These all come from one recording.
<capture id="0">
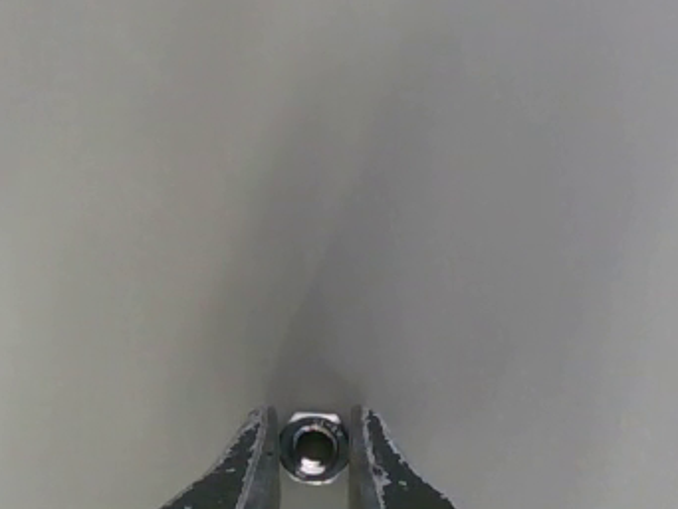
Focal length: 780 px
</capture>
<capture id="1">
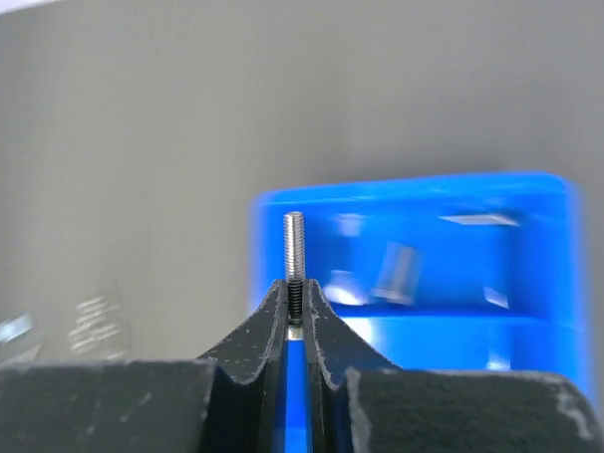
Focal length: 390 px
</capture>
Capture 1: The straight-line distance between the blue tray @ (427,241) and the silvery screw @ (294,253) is 0.22 meters.
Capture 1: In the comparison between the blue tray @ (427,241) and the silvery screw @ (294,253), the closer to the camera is the silvery screw.
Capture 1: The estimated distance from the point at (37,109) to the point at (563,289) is 0.57 meters.
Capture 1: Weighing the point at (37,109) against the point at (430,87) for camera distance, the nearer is the point at (430,87).
